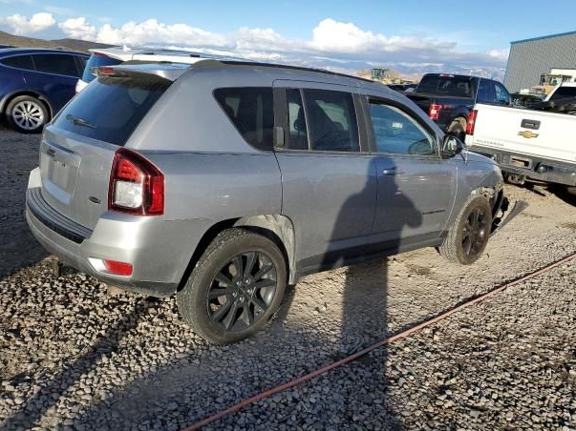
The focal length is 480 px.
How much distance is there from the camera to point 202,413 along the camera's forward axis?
256 centimetres

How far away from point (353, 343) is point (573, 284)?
2648mm

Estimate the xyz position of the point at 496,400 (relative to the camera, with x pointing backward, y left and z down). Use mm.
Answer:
(-2865, -1242, 1102)

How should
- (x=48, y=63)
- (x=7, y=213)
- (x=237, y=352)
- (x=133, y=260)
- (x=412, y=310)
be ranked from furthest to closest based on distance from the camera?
(x=48, y=63) > (x=7, y=213) > (x=412, y=310) > (x=237, y=352) > (x=133, y=260)

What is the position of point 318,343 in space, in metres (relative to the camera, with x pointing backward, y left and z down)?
(-3.30, -0.21, 0.88)

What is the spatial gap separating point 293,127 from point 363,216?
92cm

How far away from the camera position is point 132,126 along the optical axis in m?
2.77

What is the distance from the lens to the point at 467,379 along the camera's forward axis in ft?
9.96

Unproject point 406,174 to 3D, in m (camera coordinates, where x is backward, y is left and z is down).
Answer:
(-3.95, -0.97, -0.33)

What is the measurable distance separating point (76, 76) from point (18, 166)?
13.0ft

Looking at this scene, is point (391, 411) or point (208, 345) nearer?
point (391, 411)

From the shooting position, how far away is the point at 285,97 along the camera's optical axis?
3278 mm

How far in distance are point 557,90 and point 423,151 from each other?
9359 millimetres

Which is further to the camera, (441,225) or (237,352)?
(441,225)

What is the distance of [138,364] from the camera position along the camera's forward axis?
291 centimetres

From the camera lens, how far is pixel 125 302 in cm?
360

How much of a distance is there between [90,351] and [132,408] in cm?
62

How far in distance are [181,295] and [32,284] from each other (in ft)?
4.86

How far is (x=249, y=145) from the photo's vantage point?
302 centimetres

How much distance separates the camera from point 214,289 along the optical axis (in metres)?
3.06

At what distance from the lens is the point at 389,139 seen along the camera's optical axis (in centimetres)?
396

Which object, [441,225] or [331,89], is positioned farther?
[441,225]

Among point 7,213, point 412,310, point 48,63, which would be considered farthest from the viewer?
point 48,63
